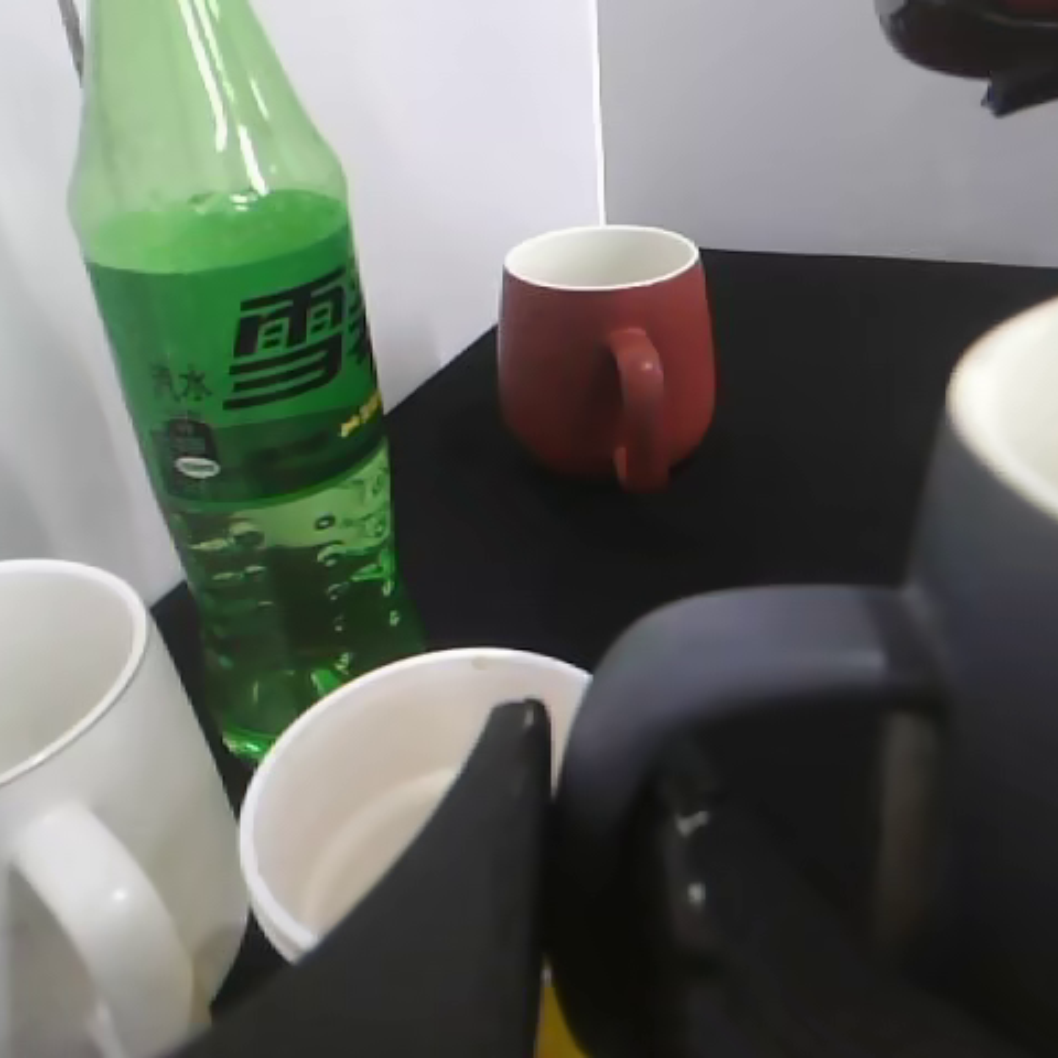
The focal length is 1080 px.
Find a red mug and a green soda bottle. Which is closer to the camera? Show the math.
Red mug: at (605, 318), depth: about 40.8 cm
Green soda bottle: at (212, 225), depth: about 23.0 cm
Comparison: 23.0 < 40.8
Closer: green soda bottle
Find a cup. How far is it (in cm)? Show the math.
Pixel: (364, 765)
Edges: (247, 882), (539, 655)
Apparent size = sqrt((539 - 247)^2 + (882 - 655)^2) = 370 px
True size: about 7.0 cm
Depth = focal length * true size / apparent size = 1080 * 7.0 / 370 = 20.4 cm
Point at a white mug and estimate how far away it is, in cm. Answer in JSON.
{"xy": [51, 909], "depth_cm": 18.5}
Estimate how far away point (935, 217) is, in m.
0.64
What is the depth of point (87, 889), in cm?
18.6
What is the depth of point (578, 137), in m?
0.66
